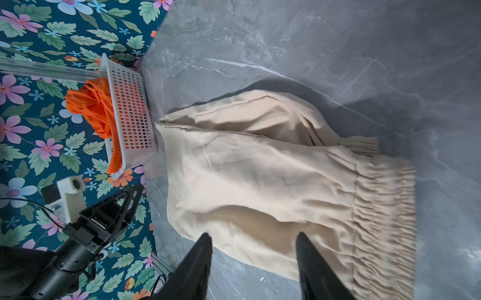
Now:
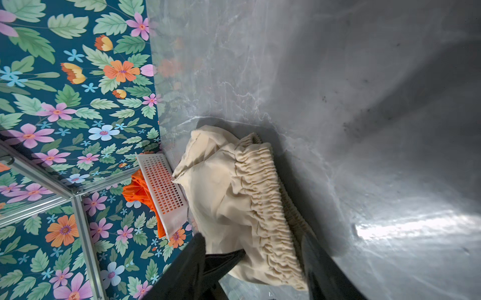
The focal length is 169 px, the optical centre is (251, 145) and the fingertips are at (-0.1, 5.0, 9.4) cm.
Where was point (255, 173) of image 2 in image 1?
[387, 194]
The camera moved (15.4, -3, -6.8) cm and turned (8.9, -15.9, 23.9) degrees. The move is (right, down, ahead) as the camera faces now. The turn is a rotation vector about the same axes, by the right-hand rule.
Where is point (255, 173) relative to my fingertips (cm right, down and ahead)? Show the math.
Match in image 1: (387, 194)
Lens distortion: small
With the camera's turn undone = (387, 194) rotated by (-8.9, 15.9, -23.9) degrees = (518, 149)
Disparity in x = 518 − 255 = 263 px
Pixels from centre = 518 − 251 = 267 px
Depth = (focal length × move right − pixels from centre × move ahead) ÷ disparity = (169 × 15.4 − 267 × (-6.8)) ÷ 263 = (2602.6 − (-1815.6)) ÷ 263 = 4418.2 ÷ 263 = 16.8 cm
Right of the camera = (x − centre x) × depth ÷ focal length = (255 − 251) × 16.8 ÷ 169 = 0.4 cm
Down from the camera = (y − centre y) × depth ÷ focal length = (173 − 145) × 16.8 ÷ 169 = 2.8 cm
From the fingertips = (right, down, depth) − fingertips = (0.4, 2.8, 16.8) − (-0.1, 5.0, 9.4) = (0.5, -2.2, 7.4) cm
Between the fingers? no
